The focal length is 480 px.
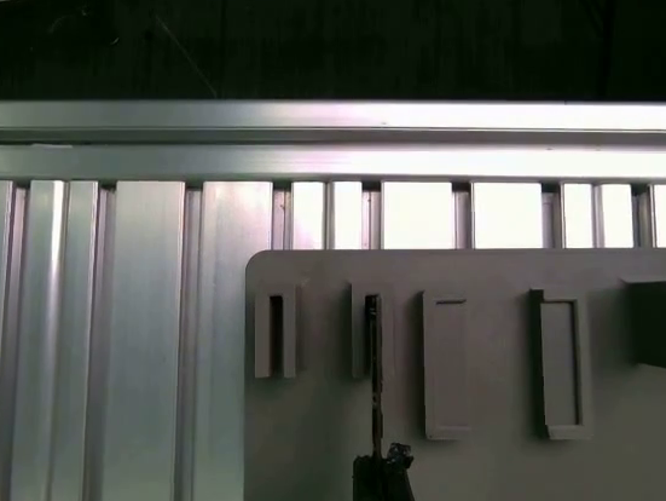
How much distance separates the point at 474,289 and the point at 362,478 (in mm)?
98

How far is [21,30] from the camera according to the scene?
3.476ft

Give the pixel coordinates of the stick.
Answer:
(376,366)

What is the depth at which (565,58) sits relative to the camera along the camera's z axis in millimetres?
1027

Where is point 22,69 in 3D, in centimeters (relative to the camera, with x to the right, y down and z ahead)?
(-69.1, -40.2, 105.5)

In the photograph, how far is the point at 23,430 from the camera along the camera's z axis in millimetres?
203

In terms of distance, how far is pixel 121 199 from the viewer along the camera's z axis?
0.690 feet

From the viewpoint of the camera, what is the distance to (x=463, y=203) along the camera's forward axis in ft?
0.700

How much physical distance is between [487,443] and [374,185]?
0.120 m

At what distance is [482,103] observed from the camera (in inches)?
8.44

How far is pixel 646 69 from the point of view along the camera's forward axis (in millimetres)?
1027

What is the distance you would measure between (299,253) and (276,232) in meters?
0.016

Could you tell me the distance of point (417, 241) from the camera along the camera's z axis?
20.9 centimetres

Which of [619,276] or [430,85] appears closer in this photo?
[619,276]

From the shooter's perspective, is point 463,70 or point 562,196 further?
point 463,70

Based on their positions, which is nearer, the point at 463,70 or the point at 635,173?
the point at 635,173

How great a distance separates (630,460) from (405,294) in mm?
117

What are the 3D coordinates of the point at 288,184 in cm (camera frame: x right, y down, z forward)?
(-2.0, -2.9, 21.4)
